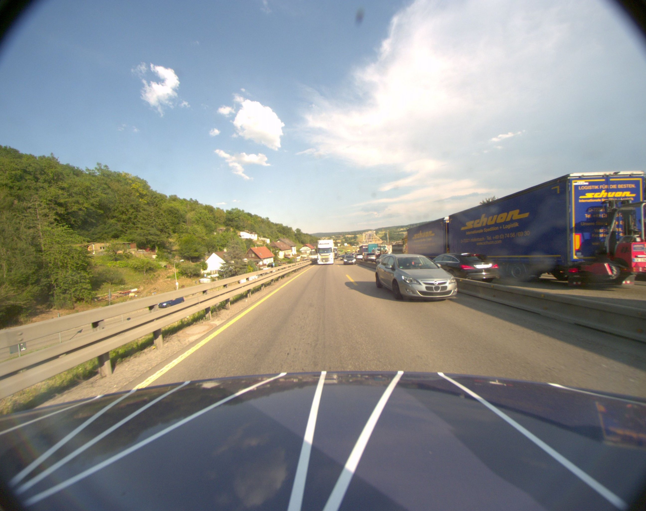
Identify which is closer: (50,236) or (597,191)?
(597,191)

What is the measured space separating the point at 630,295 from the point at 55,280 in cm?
5176

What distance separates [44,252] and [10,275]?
7.19 metres

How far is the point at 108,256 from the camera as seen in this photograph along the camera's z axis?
52.9 meters

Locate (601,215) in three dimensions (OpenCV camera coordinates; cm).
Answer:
(963, -146, 788)

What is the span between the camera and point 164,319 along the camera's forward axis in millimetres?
3970

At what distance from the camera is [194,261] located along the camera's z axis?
2874 inches

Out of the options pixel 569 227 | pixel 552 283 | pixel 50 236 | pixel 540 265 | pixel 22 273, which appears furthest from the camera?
pixel 50 236

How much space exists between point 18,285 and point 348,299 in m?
40.4

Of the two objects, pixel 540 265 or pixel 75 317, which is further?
pixel 75 317

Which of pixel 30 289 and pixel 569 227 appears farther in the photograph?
pixel 30 289

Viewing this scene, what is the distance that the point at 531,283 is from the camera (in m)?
10.7

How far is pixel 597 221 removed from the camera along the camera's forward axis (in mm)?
7901

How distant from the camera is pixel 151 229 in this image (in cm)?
6150

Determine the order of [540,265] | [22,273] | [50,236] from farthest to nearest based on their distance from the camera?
[50,236], [22,273], [540,265]

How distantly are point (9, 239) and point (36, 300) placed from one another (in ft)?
30.3

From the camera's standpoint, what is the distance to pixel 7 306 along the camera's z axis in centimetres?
2509

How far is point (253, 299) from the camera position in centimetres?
930

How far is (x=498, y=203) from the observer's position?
1121 cm

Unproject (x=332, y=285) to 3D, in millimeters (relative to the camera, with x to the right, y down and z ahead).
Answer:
(425, 1462, 12220)

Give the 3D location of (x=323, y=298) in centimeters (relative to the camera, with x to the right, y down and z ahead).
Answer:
(-3, 154, 855)

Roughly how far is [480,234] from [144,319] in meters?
14.8

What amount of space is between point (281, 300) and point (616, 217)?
37.4ft
